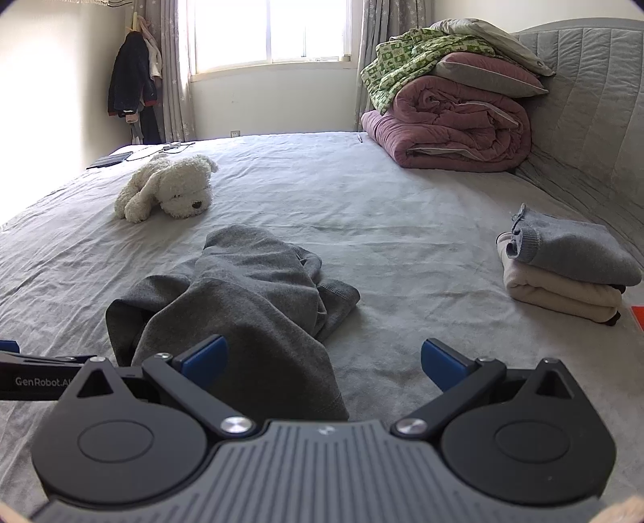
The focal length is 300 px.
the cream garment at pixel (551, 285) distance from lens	30 centimetres.
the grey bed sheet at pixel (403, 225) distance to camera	51 centimetres.
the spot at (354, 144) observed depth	114 centimetres.
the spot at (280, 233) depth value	49 centimetres.
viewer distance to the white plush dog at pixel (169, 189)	53 centimetres.
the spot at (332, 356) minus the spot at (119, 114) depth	-154 centimetres.
